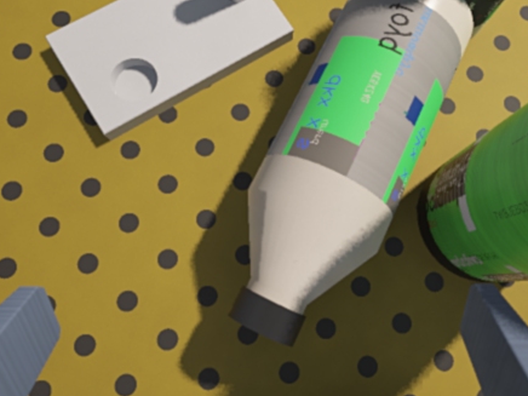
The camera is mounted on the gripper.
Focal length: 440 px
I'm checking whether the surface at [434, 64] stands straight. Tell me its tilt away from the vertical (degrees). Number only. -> 55
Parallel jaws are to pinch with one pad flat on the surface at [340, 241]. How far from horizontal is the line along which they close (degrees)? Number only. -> 51
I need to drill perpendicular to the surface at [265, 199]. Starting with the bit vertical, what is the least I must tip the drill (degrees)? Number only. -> 52
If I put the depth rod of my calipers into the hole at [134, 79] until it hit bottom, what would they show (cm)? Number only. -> 0.7
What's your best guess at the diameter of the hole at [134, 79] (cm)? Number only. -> 2.4
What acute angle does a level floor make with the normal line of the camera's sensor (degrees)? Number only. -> 78
